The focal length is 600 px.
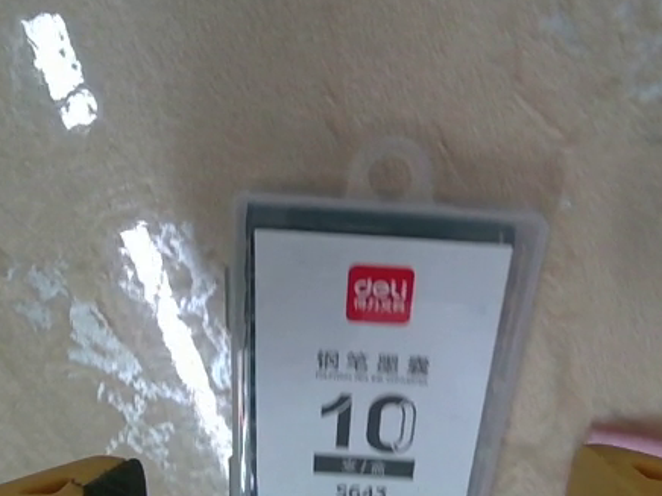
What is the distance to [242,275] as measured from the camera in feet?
0.375

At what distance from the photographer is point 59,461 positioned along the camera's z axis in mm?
141

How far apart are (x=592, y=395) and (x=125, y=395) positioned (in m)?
0.103

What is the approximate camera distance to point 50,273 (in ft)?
0.402

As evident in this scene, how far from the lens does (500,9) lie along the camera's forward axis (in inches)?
3.90

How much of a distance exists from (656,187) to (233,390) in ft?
0.309

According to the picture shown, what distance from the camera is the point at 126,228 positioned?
11.8 centimetres

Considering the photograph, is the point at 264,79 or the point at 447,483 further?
the point at 447,483

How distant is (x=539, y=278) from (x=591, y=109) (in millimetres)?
33

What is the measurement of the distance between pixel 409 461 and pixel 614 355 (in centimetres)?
4.9

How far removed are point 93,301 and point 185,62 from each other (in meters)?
0.053

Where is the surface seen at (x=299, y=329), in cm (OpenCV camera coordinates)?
(-0.6, 1.6, 11.6)

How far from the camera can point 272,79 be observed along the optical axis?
105 mm

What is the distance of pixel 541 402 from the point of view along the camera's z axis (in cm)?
12.7

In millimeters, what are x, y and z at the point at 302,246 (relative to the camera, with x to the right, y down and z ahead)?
(-5, 0, 110)

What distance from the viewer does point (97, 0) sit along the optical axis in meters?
0.102

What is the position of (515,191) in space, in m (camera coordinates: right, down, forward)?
(0.034, -0.010, 0.110)

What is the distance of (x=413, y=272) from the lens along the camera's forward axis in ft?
0.361

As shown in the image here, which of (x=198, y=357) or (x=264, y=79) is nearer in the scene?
(x=264, y=79)

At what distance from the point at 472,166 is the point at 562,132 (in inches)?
0.65
